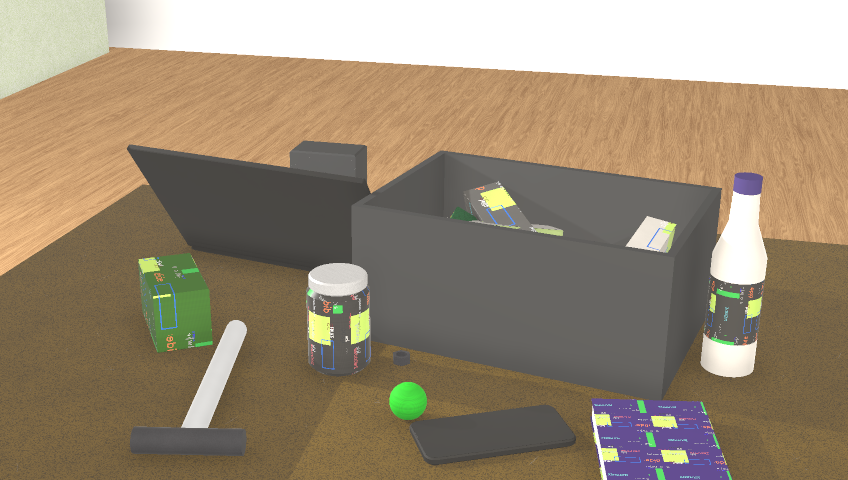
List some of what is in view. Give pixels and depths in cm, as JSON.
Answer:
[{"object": "bottle", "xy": [736, 285], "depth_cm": 124.1}, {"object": "phone", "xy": [491, 434], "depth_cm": 114.0}]

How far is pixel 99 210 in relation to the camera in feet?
12.275

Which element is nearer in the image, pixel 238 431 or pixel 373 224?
pixel 238 431

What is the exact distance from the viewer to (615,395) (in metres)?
1.237

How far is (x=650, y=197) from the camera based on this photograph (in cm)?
141.7

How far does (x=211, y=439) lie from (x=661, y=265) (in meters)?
0.493

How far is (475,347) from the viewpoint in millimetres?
1301

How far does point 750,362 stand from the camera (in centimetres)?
128.1

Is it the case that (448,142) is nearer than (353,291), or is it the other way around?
(353,291)

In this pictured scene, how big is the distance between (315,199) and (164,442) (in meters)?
0.415

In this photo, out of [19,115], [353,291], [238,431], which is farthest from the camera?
[19,115]

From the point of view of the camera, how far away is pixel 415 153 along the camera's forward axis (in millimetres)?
4409

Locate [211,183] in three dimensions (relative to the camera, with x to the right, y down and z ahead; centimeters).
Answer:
(-27.9, -7.4, 146.9)

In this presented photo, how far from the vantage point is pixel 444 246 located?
50.20 inches

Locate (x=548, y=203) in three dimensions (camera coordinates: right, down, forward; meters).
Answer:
(0.164, -0.048, 1.479)

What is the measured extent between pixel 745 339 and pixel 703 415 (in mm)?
152

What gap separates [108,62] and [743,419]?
5325 mm

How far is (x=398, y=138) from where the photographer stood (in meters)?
4.613
